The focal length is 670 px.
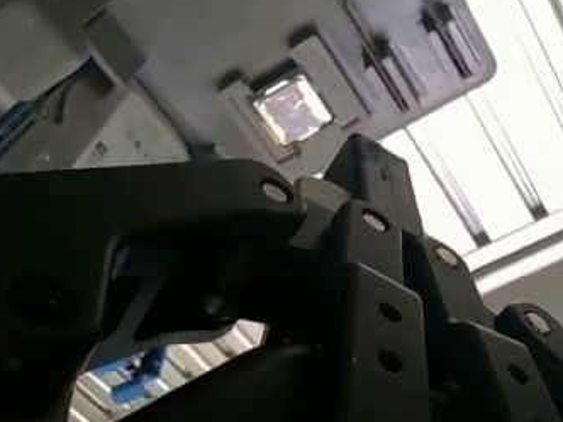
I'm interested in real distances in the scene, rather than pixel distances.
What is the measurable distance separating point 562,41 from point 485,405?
31.1 centimetres

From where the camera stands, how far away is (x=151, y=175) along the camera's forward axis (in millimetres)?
101

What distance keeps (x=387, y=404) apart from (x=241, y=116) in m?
0.305

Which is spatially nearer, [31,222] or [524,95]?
[31,222]

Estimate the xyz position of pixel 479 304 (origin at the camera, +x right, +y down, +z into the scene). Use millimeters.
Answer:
(34, 16, 112)

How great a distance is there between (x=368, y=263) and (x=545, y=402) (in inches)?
1.27

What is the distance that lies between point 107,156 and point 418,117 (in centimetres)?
16.5

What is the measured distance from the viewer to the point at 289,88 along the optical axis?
0.352 m

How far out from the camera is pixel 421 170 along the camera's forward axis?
0.393 metres

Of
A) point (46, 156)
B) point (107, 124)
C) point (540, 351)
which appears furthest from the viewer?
point (107, 124)

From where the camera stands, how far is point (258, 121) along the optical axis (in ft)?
1.210

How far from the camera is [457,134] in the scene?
1.239ft

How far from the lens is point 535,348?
10.5 cm

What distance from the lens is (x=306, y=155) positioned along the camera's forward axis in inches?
15.09

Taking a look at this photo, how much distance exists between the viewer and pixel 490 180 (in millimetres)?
392

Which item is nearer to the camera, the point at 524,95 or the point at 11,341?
the point at 11,341

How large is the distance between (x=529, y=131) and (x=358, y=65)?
0.109m

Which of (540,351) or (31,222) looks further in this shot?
(540,351)

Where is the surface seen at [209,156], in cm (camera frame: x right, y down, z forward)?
(-4.0, -3.0, 38.0)

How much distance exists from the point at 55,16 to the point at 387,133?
0.661ft

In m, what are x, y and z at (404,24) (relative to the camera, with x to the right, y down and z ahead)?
(0.063, -0.096, 0.338)

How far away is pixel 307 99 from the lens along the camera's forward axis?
0.354 metres

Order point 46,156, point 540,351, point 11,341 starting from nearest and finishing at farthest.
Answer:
point 11,341 < point 540,351 < point 46,156
